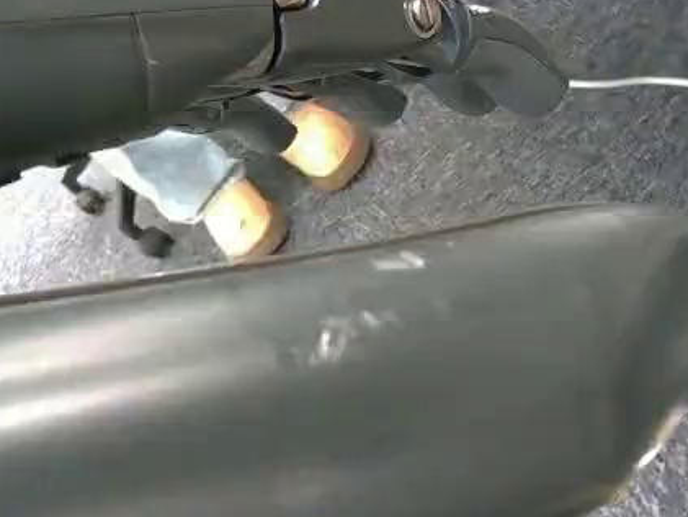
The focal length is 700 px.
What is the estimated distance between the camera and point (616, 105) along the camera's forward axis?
0.79 meters

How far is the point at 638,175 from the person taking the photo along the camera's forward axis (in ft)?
2.39

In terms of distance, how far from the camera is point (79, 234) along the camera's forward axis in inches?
55.49

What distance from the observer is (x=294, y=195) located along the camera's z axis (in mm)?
1054

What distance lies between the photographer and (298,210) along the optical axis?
103.4 cm

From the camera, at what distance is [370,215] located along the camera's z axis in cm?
94.0

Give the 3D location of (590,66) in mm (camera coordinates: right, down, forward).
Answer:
(299, -232, 842)

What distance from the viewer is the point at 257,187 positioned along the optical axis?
1.12 m

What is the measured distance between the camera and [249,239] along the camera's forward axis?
39.30 inches

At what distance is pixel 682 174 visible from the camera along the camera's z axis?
701 millimetres
